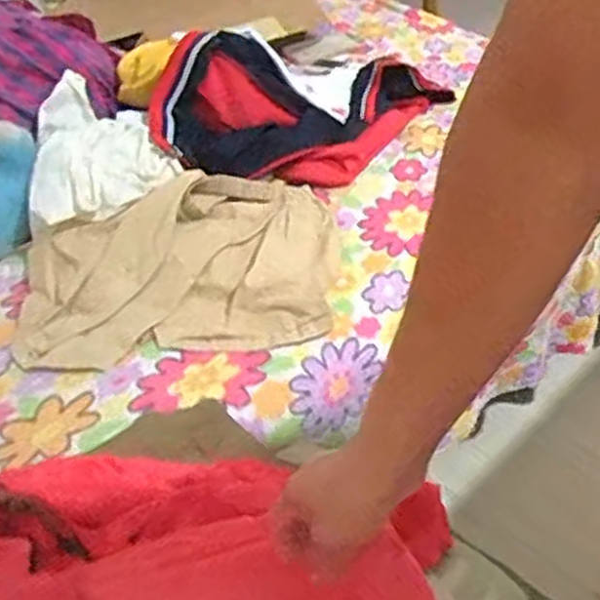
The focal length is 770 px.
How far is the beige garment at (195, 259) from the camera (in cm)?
92.6
